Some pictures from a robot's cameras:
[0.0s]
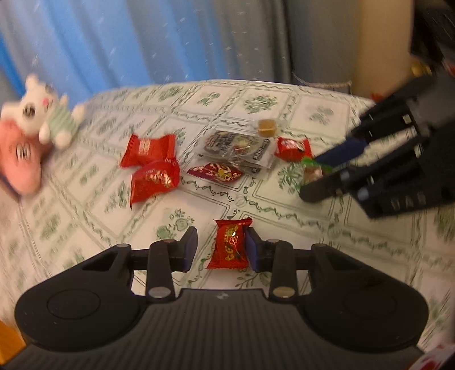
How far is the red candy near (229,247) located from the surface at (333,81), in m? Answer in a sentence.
The distance of the red candy near (229,247) from the surface at (333,81) is about 1.156 m.
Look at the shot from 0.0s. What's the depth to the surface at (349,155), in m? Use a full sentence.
The camera's distance to the surface at (349,155) comes out to 0.150 m.
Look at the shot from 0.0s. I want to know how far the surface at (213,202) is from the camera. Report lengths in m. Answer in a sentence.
The surface at (213,202) appears at a camera distance of 0.199 m.
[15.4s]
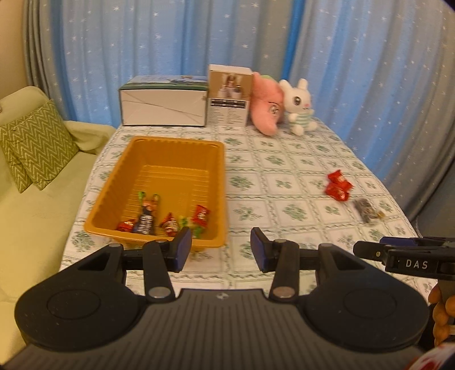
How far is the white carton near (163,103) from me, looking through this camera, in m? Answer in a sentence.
The camera is separated from the white carton near (163,103) by 0.594 m.
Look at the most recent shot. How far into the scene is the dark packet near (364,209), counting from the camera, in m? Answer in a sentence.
In camera coordinates, the dark packet near (364,209) has a depth of 0.416 m.
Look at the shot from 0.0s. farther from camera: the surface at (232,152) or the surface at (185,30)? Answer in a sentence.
Out of the surface at (232,152) and the surface at (185,30), the one further from the camera is the surface at (185,30).
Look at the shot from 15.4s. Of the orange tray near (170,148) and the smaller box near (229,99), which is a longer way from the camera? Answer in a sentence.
Of the pair the orange tray near (170,148) and the smaller box near (229,99), the one farther out is the smaller box.
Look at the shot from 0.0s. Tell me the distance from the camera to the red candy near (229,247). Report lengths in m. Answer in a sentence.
The red candy near (229,247) is at a depth of 0.149 m.
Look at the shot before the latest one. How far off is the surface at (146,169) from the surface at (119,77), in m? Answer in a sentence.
The estimated distance from the surface at (146,169) to the surface at (119,77) is 0.617 m.
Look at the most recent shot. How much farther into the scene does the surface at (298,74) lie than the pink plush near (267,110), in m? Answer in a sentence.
The difference in camera distance, the surface at (298,74) minus the pink plush near (267,110), is 0.102 m.
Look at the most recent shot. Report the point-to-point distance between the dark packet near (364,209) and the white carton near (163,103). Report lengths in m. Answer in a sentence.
The 3D distance between the dark packet near (364,209) and the white carton near (163,103) comes to 0.617 m.
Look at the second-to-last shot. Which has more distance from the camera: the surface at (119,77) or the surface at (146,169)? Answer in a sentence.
Between the surface at (146,169) and the surface at (119,77), the one lying at greater depth is the surface at (119,77).
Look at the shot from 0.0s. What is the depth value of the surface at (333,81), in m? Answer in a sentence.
The distance between the lens and the surface at (333,81) is 0.950 m.
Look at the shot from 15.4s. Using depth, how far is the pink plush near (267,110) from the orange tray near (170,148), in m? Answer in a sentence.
A straight line from the pink plush near (267,110) to the orange tray near (170,148) would be 0.354 m long.
